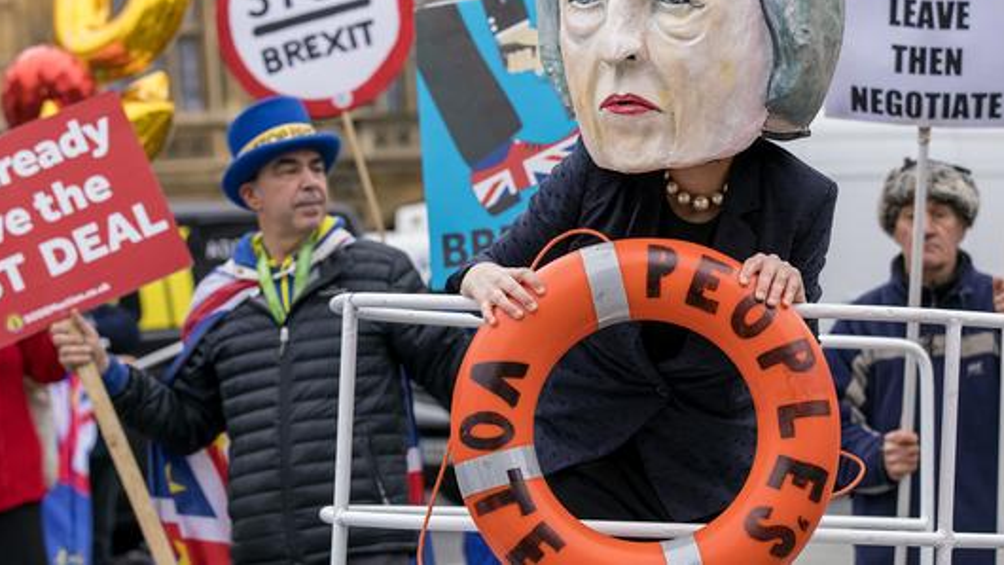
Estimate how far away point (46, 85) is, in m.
7.105
